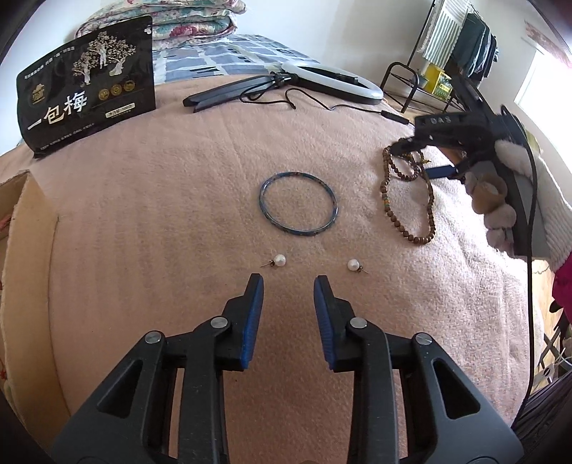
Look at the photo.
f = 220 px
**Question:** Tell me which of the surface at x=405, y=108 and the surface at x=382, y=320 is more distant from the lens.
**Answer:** surface at x=405, y=108

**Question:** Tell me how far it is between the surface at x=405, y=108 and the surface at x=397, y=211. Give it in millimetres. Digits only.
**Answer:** 1717

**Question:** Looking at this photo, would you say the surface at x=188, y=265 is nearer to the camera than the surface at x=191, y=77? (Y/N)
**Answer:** Y.

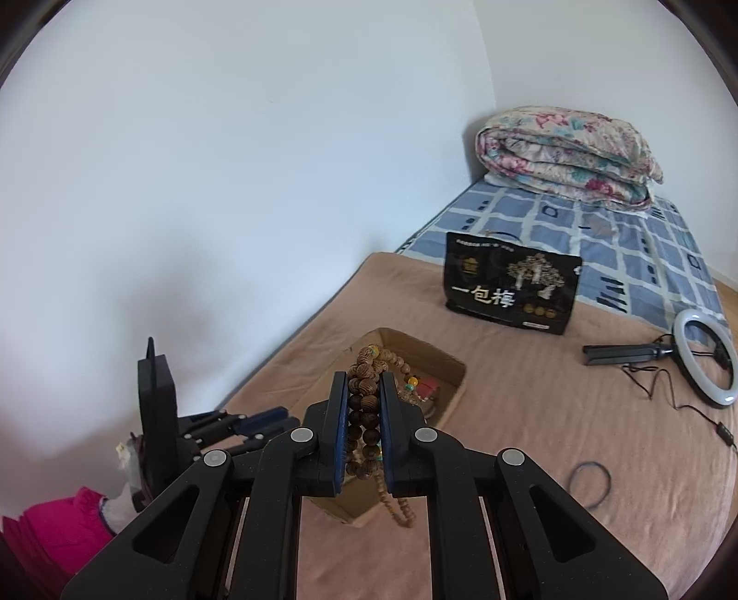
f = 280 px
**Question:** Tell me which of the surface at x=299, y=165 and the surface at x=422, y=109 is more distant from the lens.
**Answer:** surface at x=422, y=109

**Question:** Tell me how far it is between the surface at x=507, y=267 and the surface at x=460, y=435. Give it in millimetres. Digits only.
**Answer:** 270

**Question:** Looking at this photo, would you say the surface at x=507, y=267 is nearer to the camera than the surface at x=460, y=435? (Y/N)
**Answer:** N.

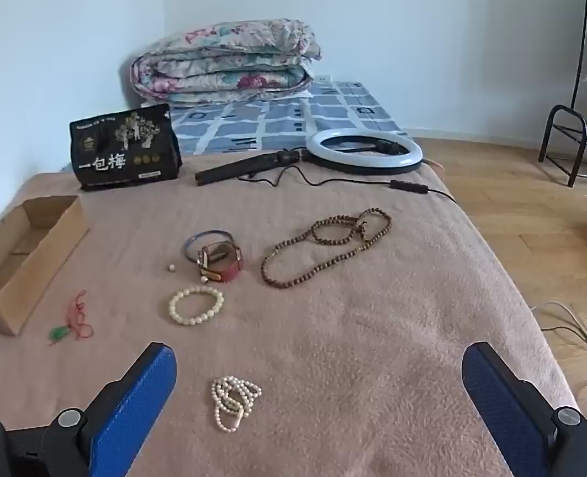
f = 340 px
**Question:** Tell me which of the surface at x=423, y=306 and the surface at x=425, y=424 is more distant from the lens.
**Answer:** surface at x=423, y=306

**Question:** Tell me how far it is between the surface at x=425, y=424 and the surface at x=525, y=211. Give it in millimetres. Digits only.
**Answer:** 1236

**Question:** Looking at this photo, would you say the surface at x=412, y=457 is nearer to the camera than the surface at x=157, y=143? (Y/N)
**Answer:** Y.

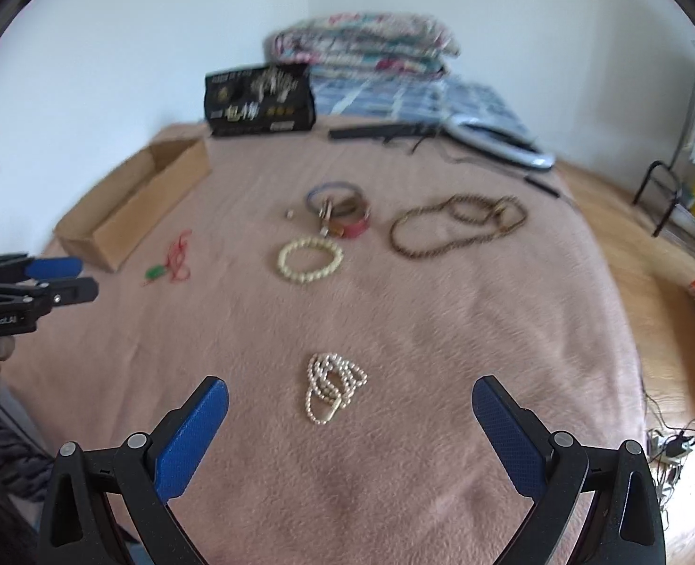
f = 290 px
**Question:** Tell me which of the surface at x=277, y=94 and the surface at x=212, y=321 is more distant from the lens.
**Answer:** surface at x=277, y=94

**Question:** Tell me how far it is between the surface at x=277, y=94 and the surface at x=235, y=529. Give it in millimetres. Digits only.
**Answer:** 643

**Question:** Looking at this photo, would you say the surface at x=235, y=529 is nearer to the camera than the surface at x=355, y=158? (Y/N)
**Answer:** Y.

